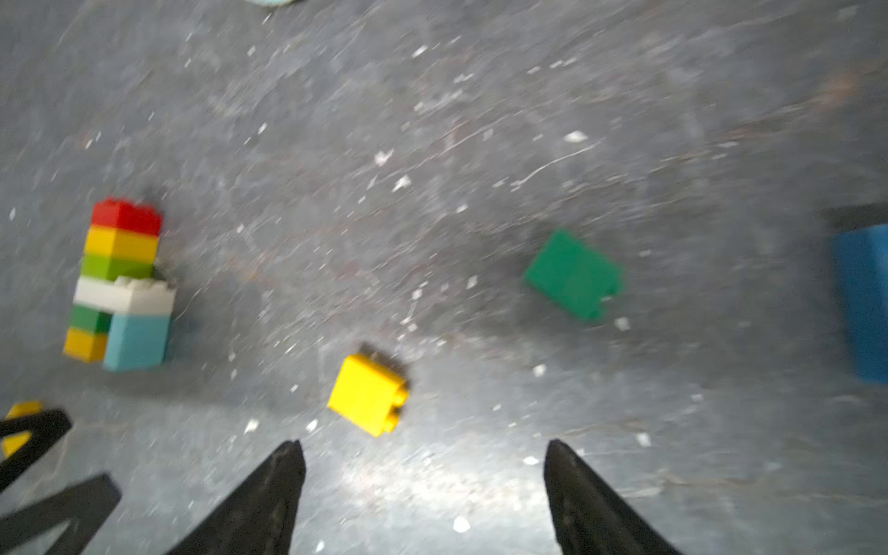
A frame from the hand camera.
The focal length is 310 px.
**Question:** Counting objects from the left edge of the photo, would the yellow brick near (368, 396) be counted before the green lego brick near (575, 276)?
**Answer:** yes

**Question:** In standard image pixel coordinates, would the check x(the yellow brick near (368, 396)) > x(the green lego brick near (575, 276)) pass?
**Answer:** no

